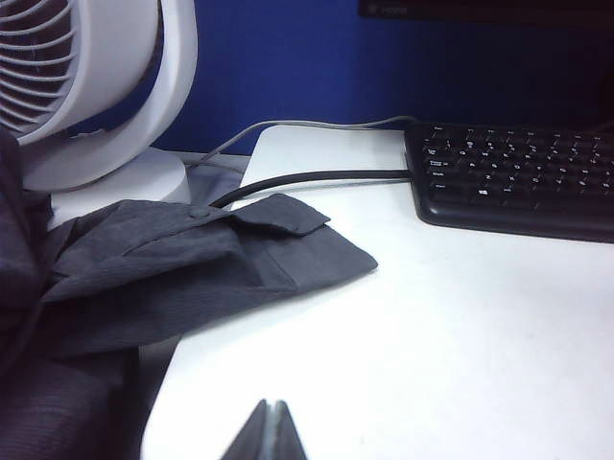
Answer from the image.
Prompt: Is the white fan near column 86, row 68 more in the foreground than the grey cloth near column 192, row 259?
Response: nope

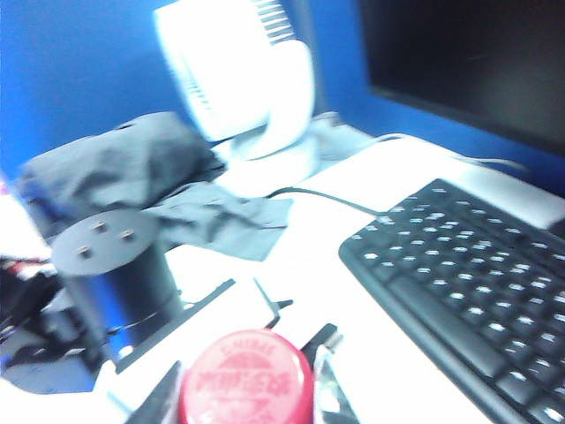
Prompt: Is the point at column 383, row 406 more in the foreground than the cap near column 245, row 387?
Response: nope

